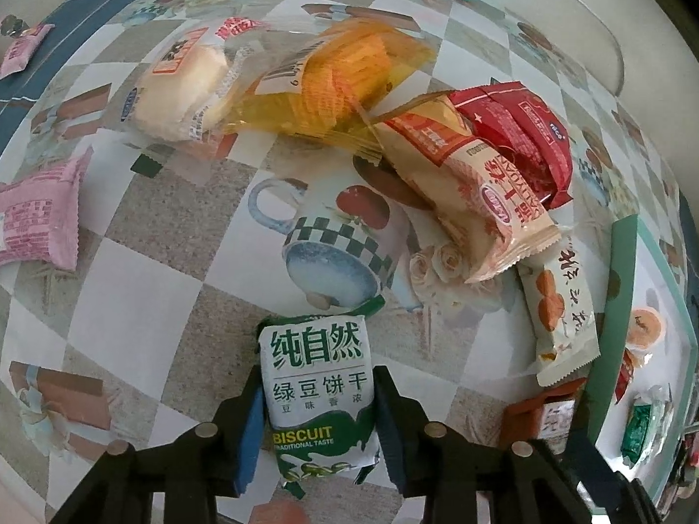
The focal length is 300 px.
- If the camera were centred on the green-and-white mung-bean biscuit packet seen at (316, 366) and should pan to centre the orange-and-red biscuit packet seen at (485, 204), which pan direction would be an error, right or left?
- left
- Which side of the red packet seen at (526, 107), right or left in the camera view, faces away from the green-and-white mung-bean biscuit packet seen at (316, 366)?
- right
